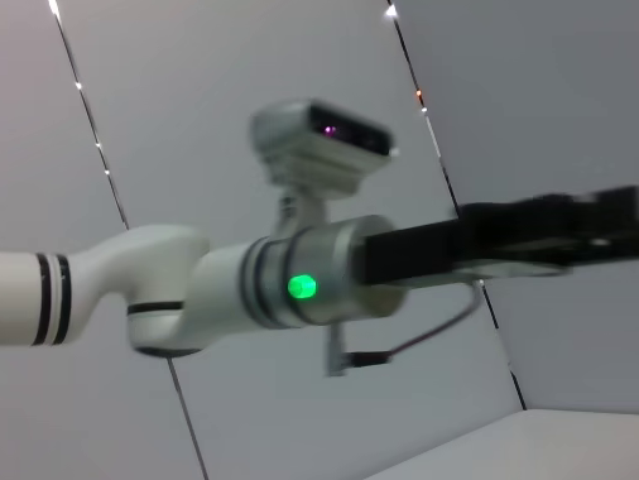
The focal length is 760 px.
Operator: what's the real distance the point at 527,365 to the point at 51,222
Tell me briefly.
Robot: Straight line: 57.7cm.
Operator: Give the depth of the point at 51,222 relative to the camera. Tell me briefly.
Robot: 82.6cm, roughly.
Operator: What's the camera depth reading for the point at 416,51? Tell me briefly.
Robot: It's about 96.3cm away.
